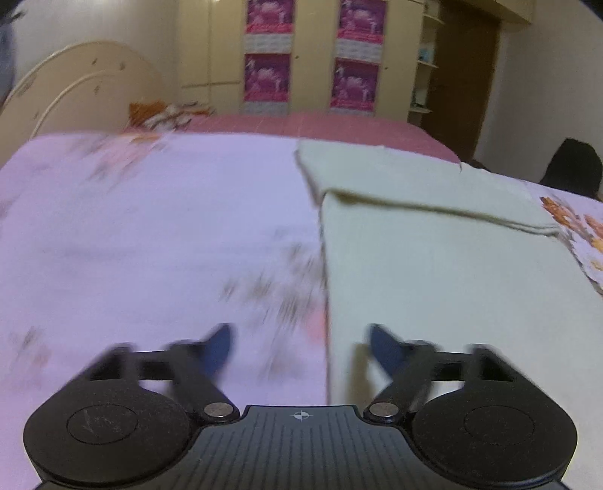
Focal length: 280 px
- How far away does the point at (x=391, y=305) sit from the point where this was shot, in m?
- 0.17 m
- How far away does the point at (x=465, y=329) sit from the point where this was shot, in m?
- 0.16 m
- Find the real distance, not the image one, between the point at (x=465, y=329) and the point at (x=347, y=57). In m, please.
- 2.59 m
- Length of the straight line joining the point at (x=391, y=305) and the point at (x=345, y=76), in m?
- 2.57 m
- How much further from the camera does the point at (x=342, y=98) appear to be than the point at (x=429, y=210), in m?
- 1.97 m
